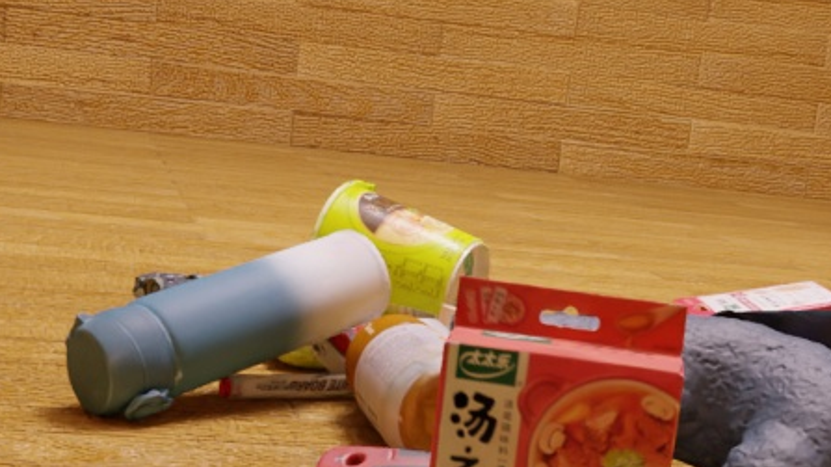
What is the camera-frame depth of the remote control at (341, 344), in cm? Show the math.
Opposite edges: (304, 368), (437, 320)
Actual span across the line of sight ≈ 9.6 cm
Span in pixels = √((437 - 304)² + (368 - 320)²) = 141 px
Focal length ≈ 1710 px
Depth = focal length · actual span / span in pixels = 1710 · 9.6 / 141 = 116.4 cm
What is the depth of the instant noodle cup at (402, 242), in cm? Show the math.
Opposite edges: (327, 197), (486, 276)
Actual span across the line of sight ≈ 14.4 cm
Span in pixels = √((486 - 327)² + (276 - 197)²) = 178 px
Depth = focal length · actual span / span in pixels = 1710 · 14.4 / 178 = 138.3 cm
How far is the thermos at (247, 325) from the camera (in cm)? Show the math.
Opposite edges: (68, 379), (387, 272)
Actual span across the line of sight ≈ 20.5 cm
Span in pixels = √((387 - 68)² + (379 - 272)²) = 336 px
Depth = focal length · actual span / span in pixels = 1710 · 20.5 / 336 = 104.3 cm
